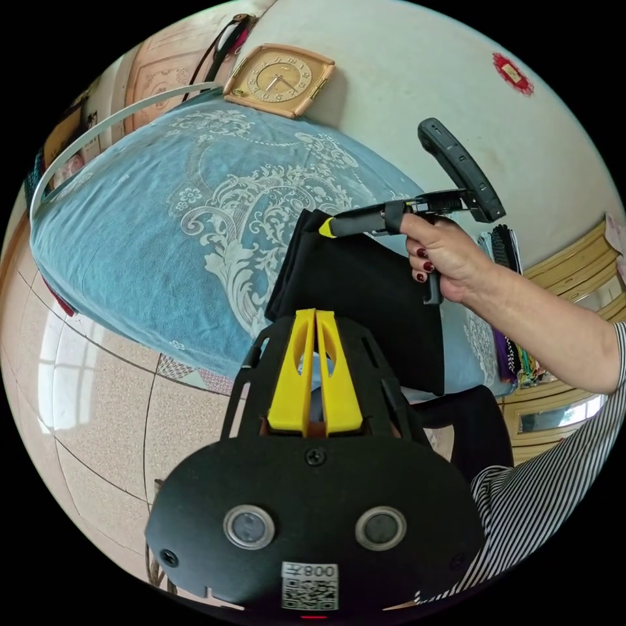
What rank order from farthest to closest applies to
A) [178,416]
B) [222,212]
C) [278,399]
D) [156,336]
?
[178,416]
[222,212]
[156,336]
[278,399]

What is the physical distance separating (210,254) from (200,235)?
0.046 m

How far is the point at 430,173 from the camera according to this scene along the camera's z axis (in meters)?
0.795

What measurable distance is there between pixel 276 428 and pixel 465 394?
0.761m

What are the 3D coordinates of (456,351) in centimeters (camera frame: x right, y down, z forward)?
(44.9, 10.2, 48.2)

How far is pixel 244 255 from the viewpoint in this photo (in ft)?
0.872

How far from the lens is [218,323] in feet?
0.755

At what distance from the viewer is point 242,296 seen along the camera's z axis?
24.6 cm

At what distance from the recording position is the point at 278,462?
45 mm

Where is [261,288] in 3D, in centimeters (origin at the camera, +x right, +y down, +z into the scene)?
(-8.1, -4.7, 26.3)

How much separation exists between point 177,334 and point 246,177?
36.1cm

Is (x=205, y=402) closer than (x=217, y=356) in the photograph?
No

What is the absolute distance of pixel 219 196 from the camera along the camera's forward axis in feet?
0.909

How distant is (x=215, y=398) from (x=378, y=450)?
2.893 feet

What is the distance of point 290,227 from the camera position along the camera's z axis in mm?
325

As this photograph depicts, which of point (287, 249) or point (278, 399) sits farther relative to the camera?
point (287, 249)

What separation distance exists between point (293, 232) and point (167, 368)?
820 mm

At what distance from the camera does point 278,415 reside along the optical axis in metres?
0.064

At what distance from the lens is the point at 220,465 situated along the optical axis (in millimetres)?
42

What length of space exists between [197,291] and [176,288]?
0.032 m

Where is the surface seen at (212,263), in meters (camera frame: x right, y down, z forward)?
(-0.154, -0.083, 0.238)

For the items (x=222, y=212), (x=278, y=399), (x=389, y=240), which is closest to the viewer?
(x=278, y=399)

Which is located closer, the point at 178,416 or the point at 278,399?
the point at 278,399
